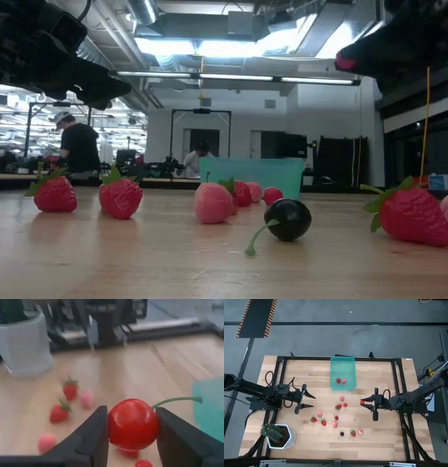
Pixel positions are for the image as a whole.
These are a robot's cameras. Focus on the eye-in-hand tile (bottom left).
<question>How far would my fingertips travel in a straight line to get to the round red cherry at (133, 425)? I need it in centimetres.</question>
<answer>approximately 1.7 centimetres</answer>
